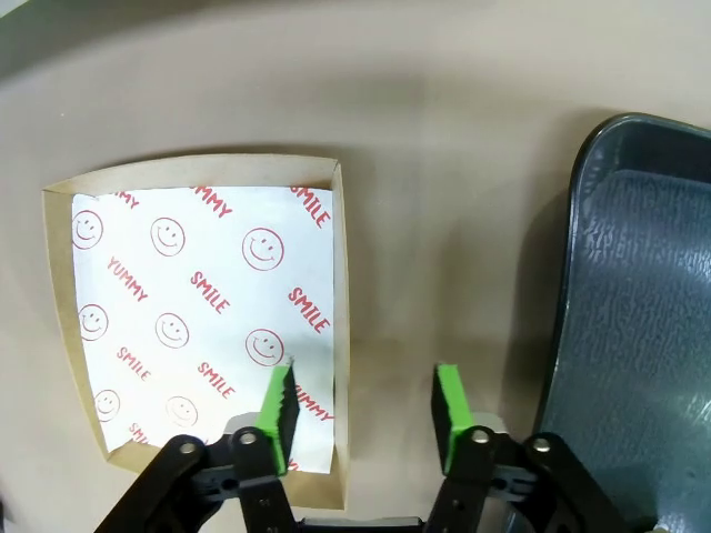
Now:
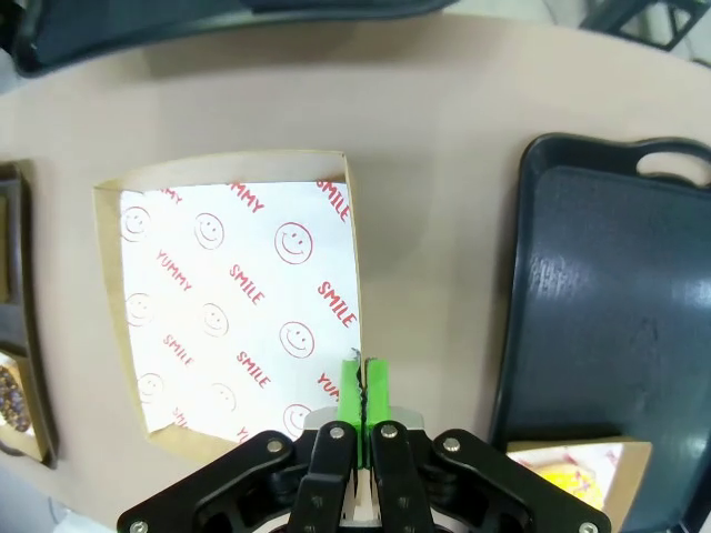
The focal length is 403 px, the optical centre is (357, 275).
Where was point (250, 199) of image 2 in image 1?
moved
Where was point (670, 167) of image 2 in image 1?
out of view
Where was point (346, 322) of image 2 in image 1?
moved
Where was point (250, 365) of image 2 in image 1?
moved
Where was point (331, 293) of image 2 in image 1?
moved
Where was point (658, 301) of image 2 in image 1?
out of view
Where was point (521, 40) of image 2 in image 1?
out of view
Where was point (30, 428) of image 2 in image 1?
out of view
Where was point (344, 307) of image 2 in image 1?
moved
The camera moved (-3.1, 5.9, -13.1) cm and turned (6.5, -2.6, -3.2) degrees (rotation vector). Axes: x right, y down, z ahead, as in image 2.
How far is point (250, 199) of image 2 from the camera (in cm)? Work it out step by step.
Match in image 1: it moved, so can't triangulate
Depth ≈ 15.1 cm
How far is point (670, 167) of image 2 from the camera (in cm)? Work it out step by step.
Match in image 1: out of view, so can't triangulate
Depth ≈ 24.2 cm
